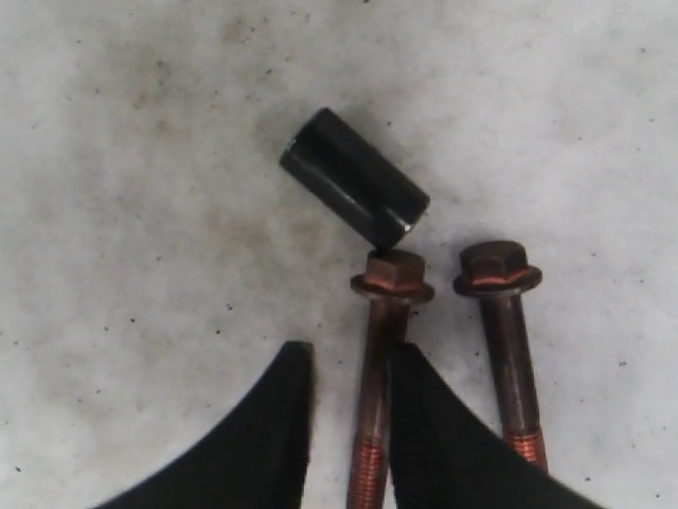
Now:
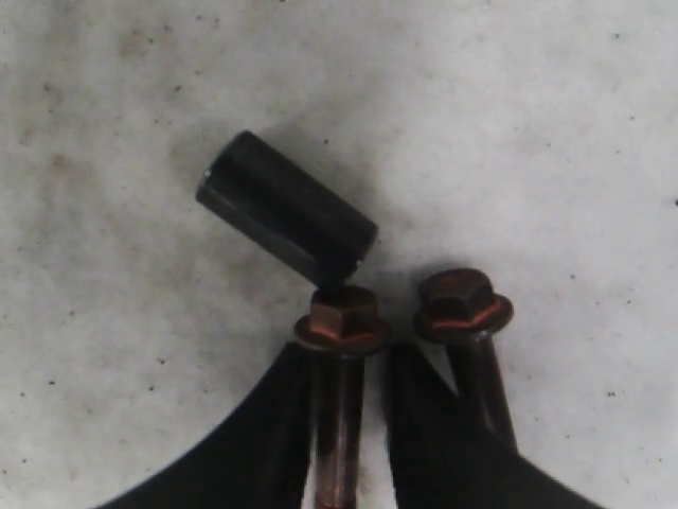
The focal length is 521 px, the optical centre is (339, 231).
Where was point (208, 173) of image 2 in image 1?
[293, 141]
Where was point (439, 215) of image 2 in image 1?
[482, 194]
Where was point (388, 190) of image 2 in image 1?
[439, 169]
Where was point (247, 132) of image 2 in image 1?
[326, 108]
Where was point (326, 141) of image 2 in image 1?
[390, 123]
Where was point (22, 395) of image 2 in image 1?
[106, 329]
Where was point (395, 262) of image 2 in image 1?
[440, 234]
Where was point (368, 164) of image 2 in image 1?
[423, 146]
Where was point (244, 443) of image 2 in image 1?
on the gripper
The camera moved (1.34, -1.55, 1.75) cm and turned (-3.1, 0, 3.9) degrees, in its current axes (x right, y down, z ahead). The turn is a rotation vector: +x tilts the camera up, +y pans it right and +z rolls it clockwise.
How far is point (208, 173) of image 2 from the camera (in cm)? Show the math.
In image 1: (293, 141)
Lens distortion: small
Corrected for the turn = (293, 141) rotated by (3.1, 0, -3.9) degrees = (285, 115)
Shift in x = 285 − 208 = 77 px
Pixels from centre = 285 − 339 = -54 px
Depth = (focal length × move right − pixels from centre × move ahead) ÷ shift = (521 × 1.34 − (-54) × 1.75) ÷ 77 = (698.14 − (-94.5)) ÷ 77 = 792.64 ÷ 77 = 10.3 cm
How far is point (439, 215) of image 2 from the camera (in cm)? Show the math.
In image 1: (482, 194)
Lens distortion: small
Corrected for the turn = (482, 194) rotated by (3.1, 0, -3.9) degrees = (479, 156)
Shift in y = 156 − 215 = -59 px
Pixels from centre = 156 − 231 = -75 px
Depth = (focal length × move down − pixels from centre × move ahead) ÷ shift = (521 × (-1.55) − (-75) × 1.75) ÷ (-59) = (-807.55 − (-131.25)) ÷ (-59) = -676.3 ÷ (-59) = 11.5 cm
